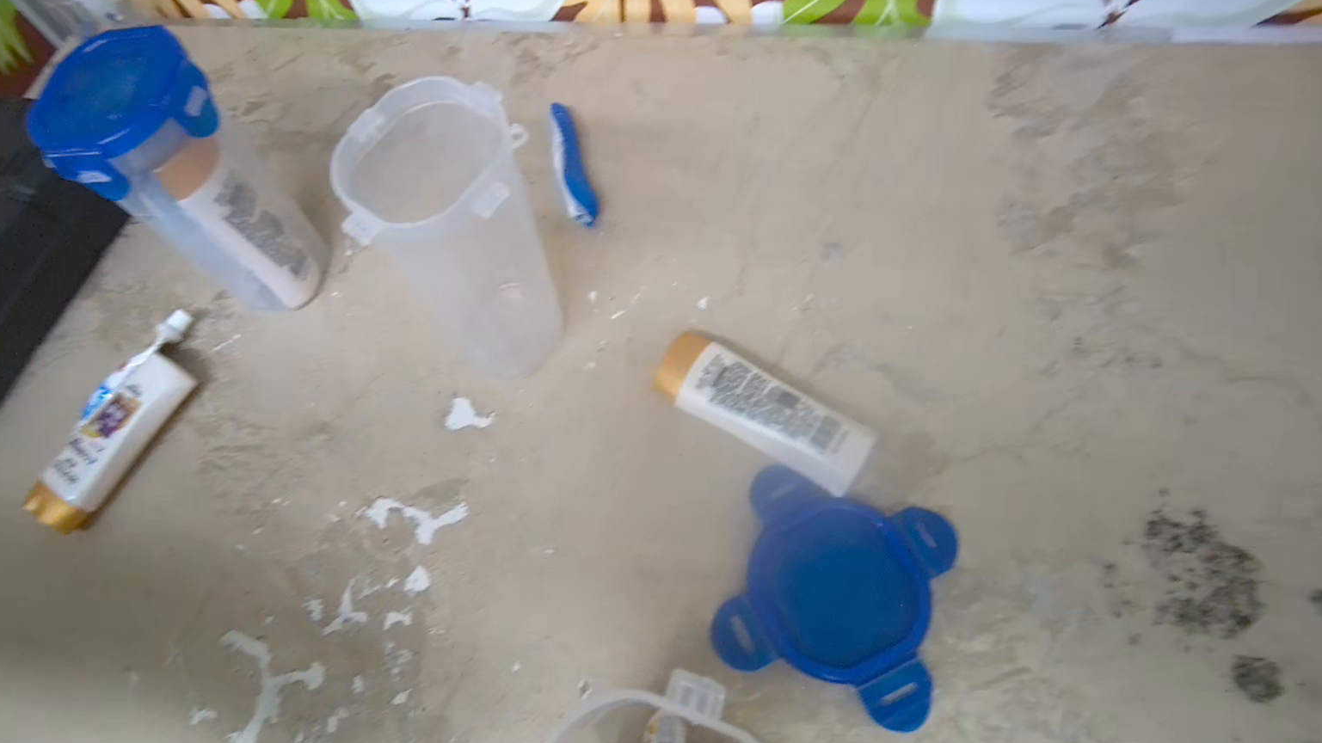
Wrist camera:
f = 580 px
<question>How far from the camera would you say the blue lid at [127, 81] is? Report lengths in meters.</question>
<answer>0.294 meters</answer>
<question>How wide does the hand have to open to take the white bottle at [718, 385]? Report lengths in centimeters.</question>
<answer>3.5 centimeters</answer>
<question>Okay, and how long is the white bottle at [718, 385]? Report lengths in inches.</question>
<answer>4.6 inches</answer>
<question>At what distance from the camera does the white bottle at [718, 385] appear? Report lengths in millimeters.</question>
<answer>317 millimeters</answer>
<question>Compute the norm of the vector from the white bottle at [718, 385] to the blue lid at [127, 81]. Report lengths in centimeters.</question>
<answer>33.7 centimeters</answer>
